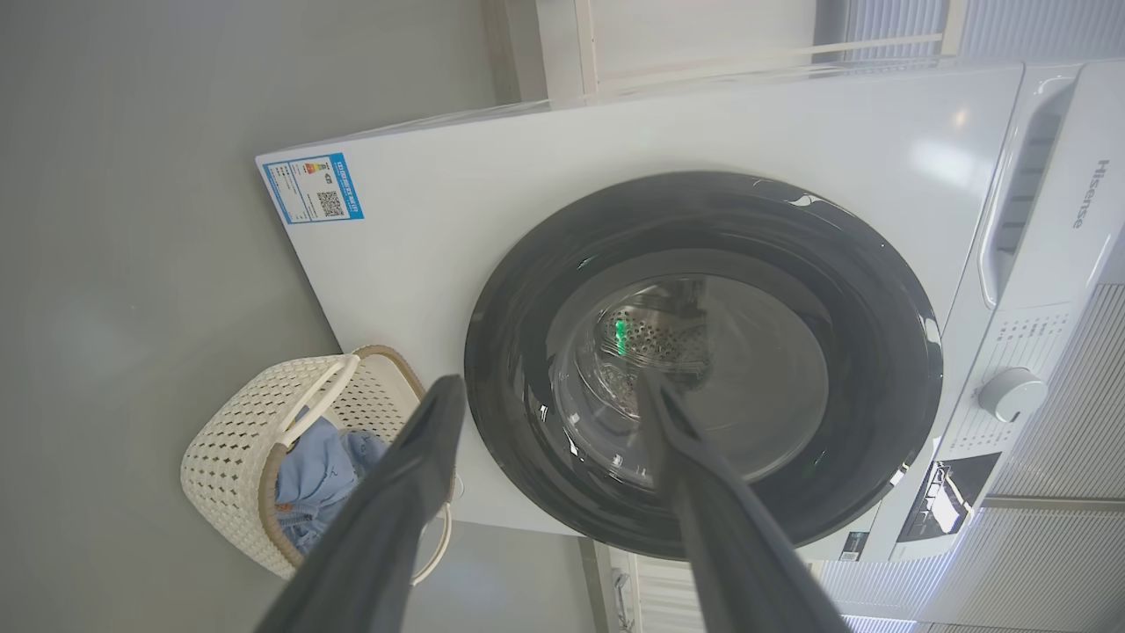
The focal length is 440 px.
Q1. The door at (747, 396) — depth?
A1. 48 centimeters

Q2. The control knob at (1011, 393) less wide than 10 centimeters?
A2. Yep

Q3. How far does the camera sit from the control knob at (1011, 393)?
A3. 38 centimeters

